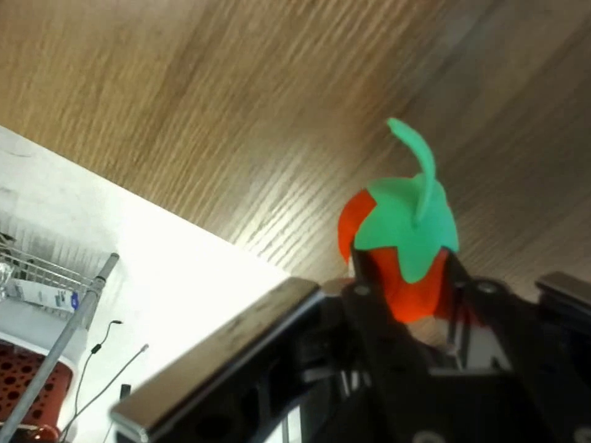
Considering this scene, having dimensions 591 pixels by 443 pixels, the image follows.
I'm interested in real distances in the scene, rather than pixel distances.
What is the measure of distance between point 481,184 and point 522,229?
0.036 m

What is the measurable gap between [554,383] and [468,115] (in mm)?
130

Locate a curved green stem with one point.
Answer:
[426, 160]

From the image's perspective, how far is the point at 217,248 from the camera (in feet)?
4.292

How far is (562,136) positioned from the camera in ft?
0.598

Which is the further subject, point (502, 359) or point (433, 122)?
point (433, 122)

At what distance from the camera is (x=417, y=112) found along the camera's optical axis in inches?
7.36

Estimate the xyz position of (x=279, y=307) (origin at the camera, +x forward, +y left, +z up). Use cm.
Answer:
(11.9, 0.4, -2.2)

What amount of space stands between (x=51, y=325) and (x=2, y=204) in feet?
1.121

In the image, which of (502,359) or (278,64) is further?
(278,64)

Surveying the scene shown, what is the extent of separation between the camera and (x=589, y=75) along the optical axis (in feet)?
0.545

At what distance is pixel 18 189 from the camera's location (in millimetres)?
1216

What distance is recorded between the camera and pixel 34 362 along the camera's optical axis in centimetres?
116.0

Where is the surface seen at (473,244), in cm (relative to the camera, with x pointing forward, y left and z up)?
(22.5, -9.1, -1.2)

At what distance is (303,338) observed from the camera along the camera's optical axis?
4.68 inches

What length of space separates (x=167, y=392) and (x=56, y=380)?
1258 mm

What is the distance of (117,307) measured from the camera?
4.808ft

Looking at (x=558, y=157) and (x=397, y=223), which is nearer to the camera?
(x=397, y=223)

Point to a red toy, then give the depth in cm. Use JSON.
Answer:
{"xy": [410, 245], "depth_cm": 14.6}
